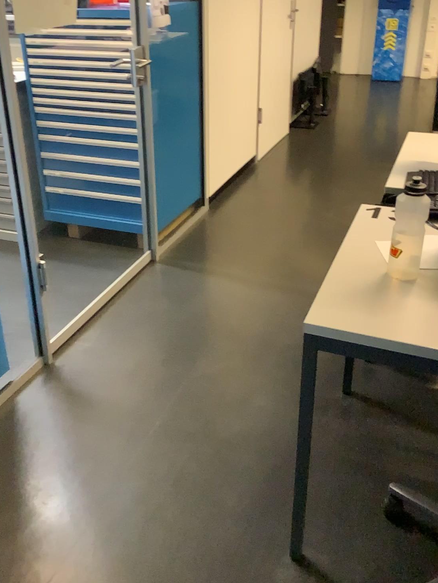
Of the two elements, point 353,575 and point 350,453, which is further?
point 350,453

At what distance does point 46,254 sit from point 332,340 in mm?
2360

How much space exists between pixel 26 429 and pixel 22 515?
0.39 m

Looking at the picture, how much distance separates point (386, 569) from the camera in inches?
67.3

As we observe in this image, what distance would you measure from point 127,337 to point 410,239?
4.53ft

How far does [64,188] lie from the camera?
3.51 meters

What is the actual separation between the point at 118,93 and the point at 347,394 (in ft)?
6.11

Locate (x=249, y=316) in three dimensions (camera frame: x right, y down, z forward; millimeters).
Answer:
(136, 112, 2863)

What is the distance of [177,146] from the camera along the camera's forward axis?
11.8 ft

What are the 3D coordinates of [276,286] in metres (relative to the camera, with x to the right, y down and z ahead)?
(0.28, -0.02, 3.10)

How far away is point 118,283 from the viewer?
3.04 m

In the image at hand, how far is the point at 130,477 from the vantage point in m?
2.00

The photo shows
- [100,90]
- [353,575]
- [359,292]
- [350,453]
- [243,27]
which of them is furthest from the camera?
[243,27]

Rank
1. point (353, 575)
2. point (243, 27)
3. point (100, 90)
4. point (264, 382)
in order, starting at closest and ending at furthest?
point (353, 575)
point (264, 382)
point (100, 90)
point (243, 27)

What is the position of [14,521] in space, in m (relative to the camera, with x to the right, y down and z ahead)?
(-0.59, 0.66, 1.83)

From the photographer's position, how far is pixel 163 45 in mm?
3139

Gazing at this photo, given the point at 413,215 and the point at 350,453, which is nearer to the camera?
the point at 413,215

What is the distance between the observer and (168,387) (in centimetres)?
242

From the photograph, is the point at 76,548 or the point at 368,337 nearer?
the point at 368,337

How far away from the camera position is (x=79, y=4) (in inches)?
137

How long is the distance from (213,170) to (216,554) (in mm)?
2844

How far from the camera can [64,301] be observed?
9.66 ft

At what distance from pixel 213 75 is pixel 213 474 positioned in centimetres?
265
